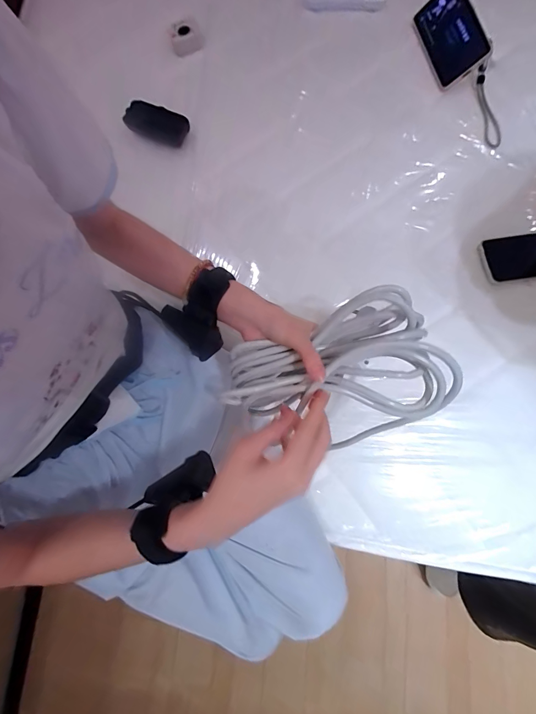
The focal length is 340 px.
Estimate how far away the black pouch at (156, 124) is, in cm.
60.2
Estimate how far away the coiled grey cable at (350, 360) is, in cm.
36.1
